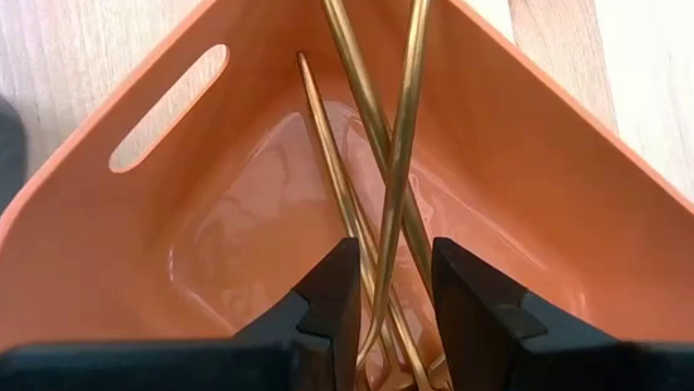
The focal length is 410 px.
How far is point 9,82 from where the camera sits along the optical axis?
179 millimetres

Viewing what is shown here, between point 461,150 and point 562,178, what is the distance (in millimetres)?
42

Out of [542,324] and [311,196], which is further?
[311,196]

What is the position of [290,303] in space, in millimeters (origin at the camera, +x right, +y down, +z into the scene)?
(-10, 18, 71)

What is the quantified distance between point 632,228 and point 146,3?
21.7 cm

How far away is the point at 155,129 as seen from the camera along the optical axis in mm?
181

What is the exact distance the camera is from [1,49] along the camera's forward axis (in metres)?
0.180

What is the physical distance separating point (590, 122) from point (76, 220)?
5.85 inches

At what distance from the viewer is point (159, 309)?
0.164 metres

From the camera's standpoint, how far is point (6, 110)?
0.171 metres

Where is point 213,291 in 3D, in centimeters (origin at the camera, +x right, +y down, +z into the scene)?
(-5.7, 4.1, 17.6)

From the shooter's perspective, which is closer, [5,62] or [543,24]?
[5,62]

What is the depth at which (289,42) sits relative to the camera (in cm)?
15.0

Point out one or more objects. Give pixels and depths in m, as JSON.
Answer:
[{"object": "orange container", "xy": [124, 244], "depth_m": 0.145}]

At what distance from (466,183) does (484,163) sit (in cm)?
2.0

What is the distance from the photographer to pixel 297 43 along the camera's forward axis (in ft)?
0.509

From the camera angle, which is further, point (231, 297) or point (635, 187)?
point (231, 297)

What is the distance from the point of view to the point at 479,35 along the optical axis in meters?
0.117
